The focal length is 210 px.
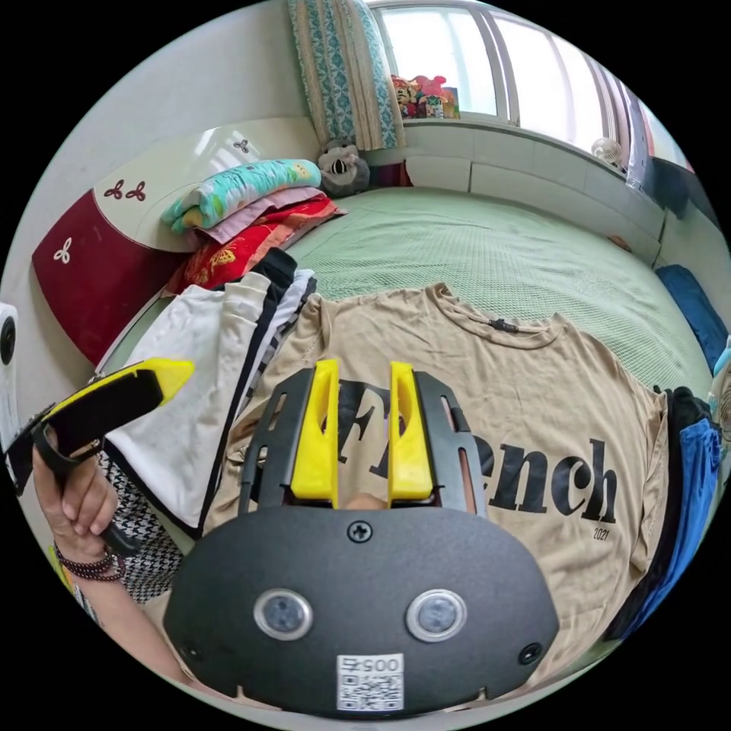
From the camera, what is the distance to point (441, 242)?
461mm

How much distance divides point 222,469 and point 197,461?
1.28 inches

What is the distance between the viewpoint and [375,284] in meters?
0.367

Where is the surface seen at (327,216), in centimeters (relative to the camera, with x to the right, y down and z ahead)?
(-15.2, -57.2, 67.0)

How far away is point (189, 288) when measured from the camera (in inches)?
11.88

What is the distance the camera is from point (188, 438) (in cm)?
18.4

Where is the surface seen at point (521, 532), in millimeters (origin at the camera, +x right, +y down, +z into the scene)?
(144, 153, 134)

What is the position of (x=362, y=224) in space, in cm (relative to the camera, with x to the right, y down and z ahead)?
(-2.0, -48.9, 62.2)

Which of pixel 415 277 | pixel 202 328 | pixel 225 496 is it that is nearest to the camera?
pixel 225 496

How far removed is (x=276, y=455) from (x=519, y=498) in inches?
8.68

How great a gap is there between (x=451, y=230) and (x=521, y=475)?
630 millimetres

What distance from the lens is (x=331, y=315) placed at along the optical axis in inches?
11.85

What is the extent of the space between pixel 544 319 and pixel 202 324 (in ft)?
1.715

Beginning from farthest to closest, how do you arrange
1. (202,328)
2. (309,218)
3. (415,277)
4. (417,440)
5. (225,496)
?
1. (309,218)
2. (415,277)
3. (202,328)
4. (225,496)
5. (417,440)

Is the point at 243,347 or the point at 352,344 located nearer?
the point at 243,347

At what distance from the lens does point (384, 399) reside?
0.760ft

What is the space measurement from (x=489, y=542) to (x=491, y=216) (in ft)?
3.205

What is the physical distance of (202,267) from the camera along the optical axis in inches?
19.12

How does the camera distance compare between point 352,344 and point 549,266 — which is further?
point 549,266

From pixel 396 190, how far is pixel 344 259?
36.03 inches

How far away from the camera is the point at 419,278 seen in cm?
36.0

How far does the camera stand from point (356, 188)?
0.954 metres

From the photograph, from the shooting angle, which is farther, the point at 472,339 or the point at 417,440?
the point at 472,339
